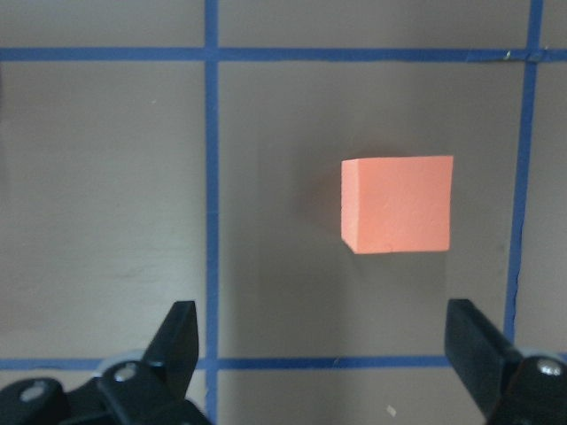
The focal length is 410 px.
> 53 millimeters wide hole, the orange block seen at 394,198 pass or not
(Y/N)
N
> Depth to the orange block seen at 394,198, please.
26 centimeters
